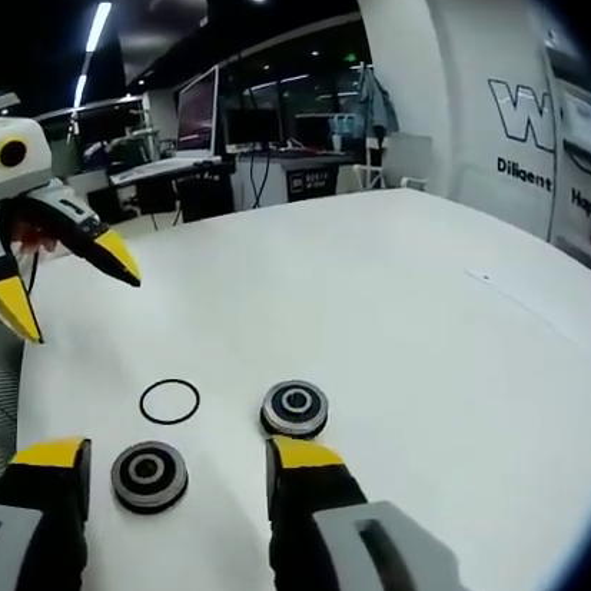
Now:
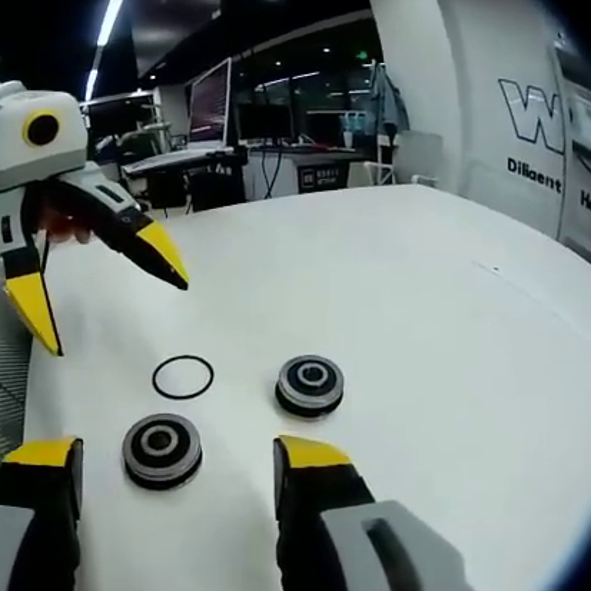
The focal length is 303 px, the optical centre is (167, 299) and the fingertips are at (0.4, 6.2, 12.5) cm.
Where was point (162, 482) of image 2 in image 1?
[150, 508]
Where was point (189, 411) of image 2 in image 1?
[175, 437]
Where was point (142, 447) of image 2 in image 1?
[130, 475]
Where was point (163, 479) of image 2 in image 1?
[151, 505]
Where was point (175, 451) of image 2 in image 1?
[161, 479]
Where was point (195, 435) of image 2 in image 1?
[181, 463]
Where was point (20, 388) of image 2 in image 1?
[11, 404]
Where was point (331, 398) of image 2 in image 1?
[315, 423]
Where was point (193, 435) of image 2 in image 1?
[179, 463]
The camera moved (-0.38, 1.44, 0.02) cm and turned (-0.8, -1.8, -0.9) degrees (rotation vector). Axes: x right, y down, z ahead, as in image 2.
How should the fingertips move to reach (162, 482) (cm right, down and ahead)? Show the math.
Same point in image 1: (150, 508)
Lens distortion: too large to triangulate
Depth ≈ 13.1 cm
Right of the camera ≈ -0.3 cm
Down from the camera ≈ 9.1 cm
From the fingertips = (right, down, depth) − fingertips = (-0.3, 9.1, 13.1) − (0.4, 6.2, 12.5) = (-0.7, 2.9, 0.6) cm
Between the fingers? no
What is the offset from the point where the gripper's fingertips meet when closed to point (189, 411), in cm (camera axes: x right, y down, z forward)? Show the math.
Same point in image 1: (175, 437)
Lens distortion: too large to triangulate
Depth ≈ 18.2 cm
Right of the camera ≈ 1.4 cm
Down from the camera ≈ 7.1 cm
From the fingertips = (right, down, depth) − fingertips = (1.4, 7.1, 18.2) − (0.4, 6.2, 12.5) = (1.0, 0.9, 5.7) cm
Between the fingers? no
